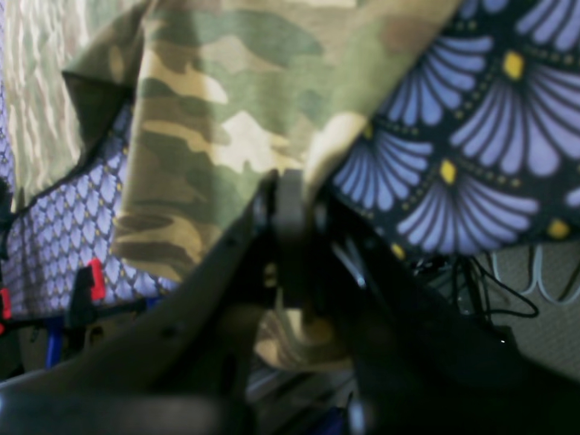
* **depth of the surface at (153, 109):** 154 mm
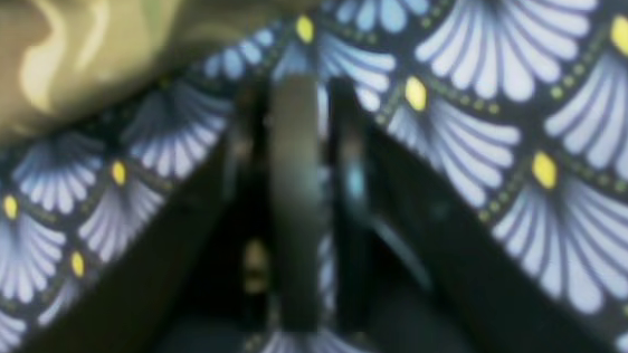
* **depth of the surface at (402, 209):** 80 mm
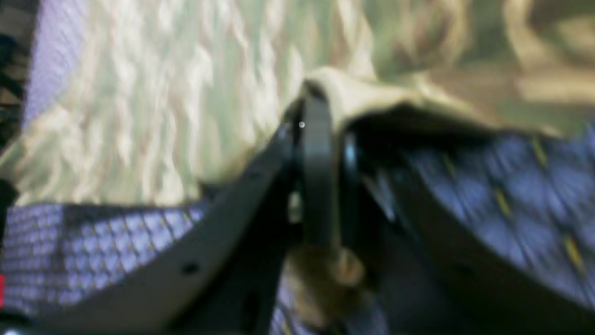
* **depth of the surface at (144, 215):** 392 mm
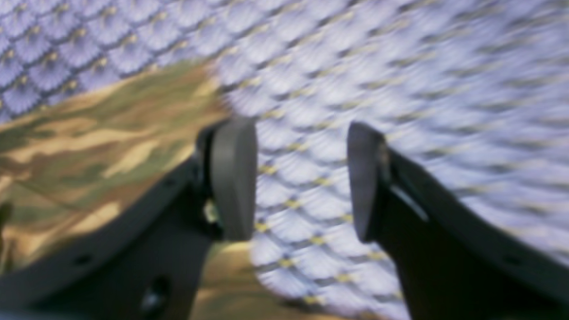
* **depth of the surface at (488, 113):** 172 mm
